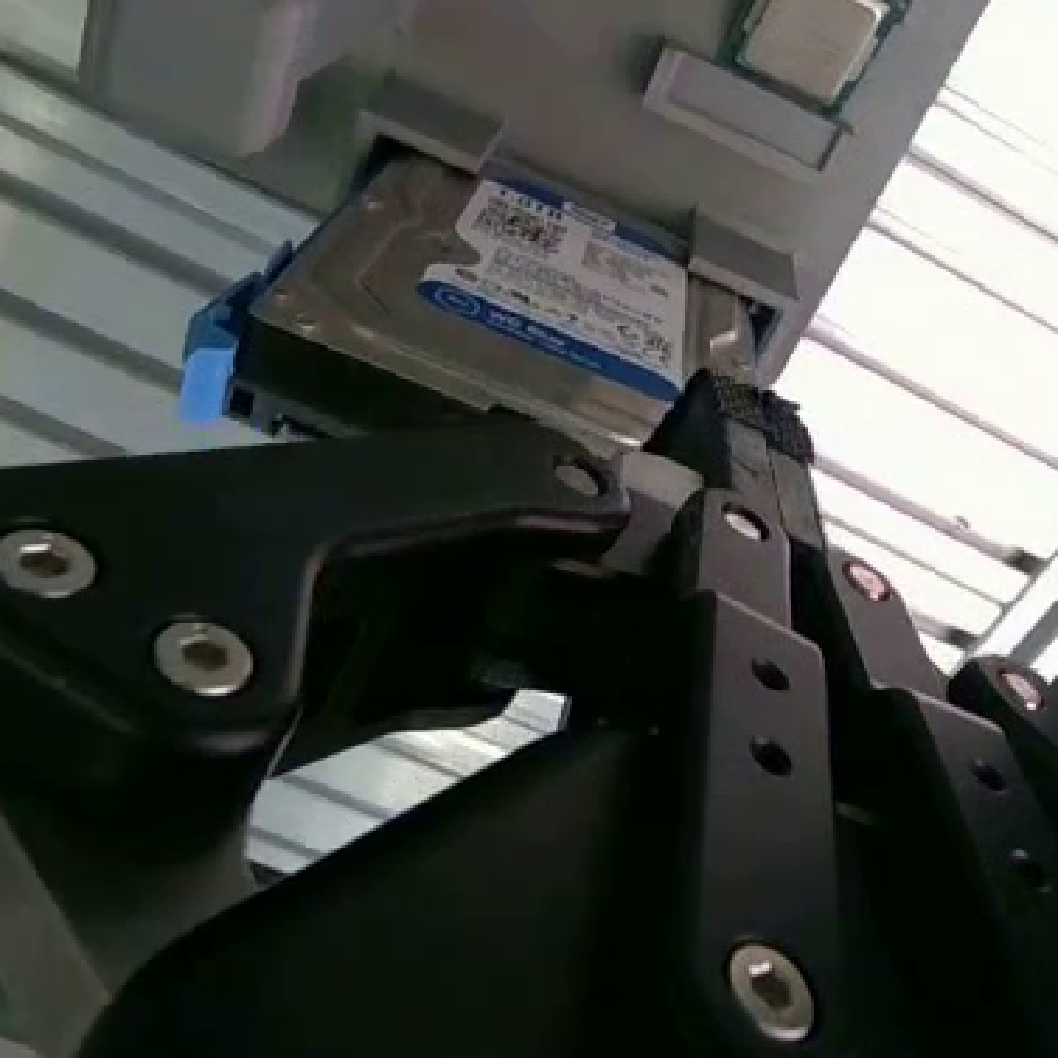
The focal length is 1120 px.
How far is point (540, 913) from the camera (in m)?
0.07
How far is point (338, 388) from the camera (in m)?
0.20
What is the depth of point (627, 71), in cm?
30.9
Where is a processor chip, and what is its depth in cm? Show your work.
Position in the image: (812, 35)
Edges: (753, 4), (868, 61)
Size in pixels = √((868 − 753)² + (61 − 4)²) = 128 px
Physical size ≈ 3.4 cm
Depth = focal length × physical size / size in pixels = 1120 × 3.4 / 128 = 29.8 cm
